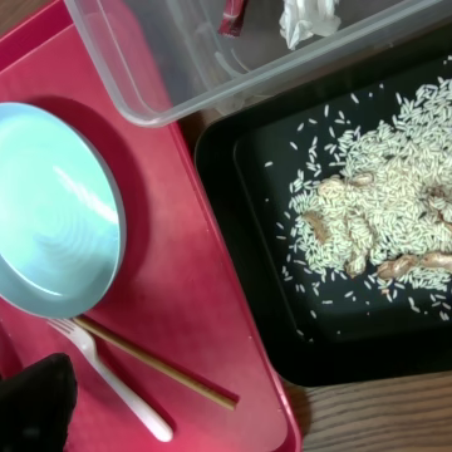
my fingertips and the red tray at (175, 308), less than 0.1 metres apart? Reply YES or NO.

NO

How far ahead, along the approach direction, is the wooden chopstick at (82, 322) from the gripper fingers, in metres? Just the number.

0.228

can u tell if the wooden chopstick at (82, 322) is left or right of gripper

left

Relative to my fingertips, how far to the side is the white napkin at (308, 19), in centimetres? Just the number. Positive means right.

2.0

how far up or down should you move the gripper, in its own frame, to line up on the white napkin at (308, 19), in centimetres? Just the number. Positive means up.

8.2

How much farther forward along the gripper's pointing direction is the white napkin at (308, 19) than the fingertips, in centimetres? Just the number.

18.0

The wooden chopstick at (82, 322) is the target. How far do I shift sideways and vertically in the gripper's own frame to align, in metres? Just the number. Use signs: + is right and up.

(-0.173, -0.163)

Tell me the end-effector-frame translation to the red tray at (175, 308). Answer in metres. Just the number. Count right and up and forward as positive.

(-0.081, -0.134, 0.209)

